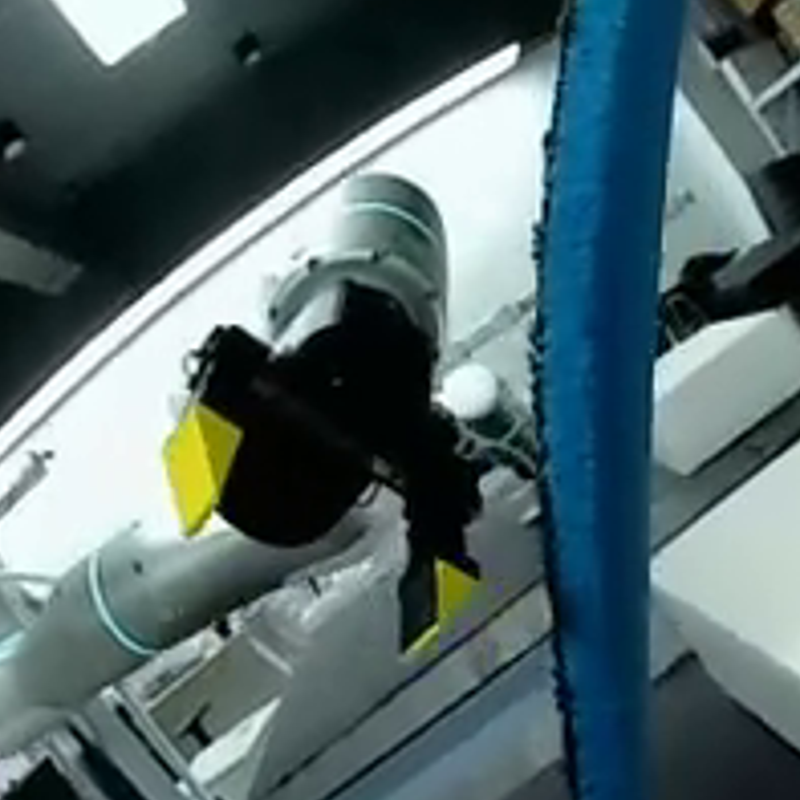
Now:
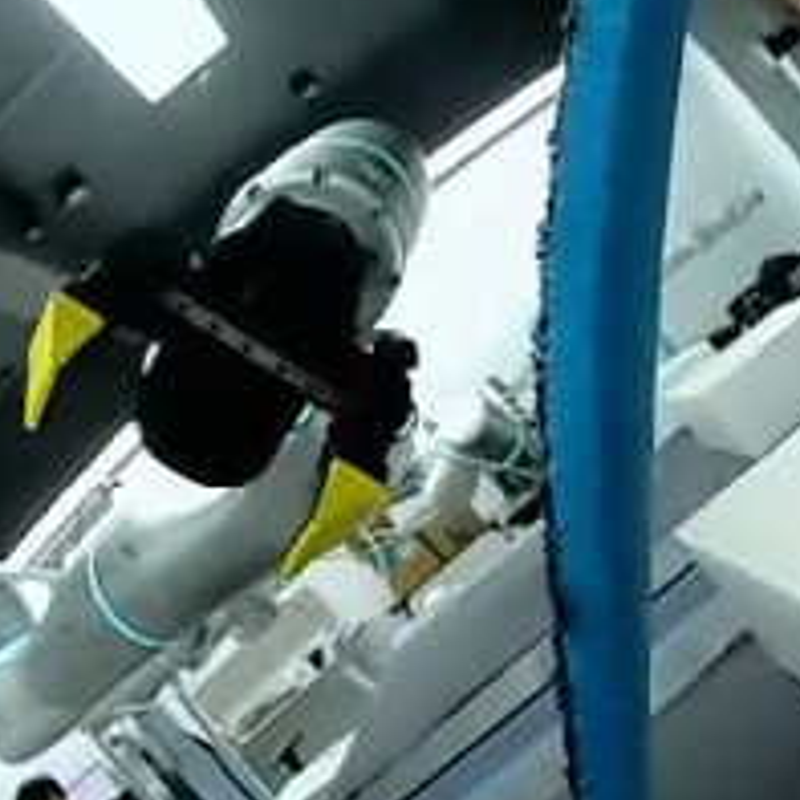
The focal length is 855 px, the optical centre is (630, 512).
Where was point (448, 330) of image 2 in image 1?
hidden
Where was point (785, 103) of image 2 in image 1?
[723, 106]
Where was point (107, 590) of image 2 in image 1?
[110, 601]
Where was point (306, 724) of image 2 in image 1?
[213, 696]
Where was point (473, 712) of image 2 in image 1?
[409, 701]
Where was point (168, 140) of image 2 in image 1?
[110, 98]
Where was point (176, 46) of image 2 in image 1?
[137, 12]
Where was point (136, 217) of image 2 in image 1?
[68, 173]
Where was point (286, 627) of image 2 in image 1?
hidden
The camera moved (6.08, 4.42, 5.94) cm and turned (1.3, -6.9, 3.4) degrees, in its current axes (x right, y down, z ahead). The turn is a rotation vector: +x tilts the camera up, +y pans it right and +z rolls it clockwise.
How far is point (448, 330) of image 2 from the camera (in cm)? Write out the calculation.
Same point in image 1: hidden, so can't triangulate
Depth by eye: about 449.8 cm
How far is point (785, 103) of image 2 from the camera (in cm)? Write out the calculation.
Same point in image 1: (723, 106)
Lens distortion: too large to triangulate
Depth by eye: about 456.4 cm
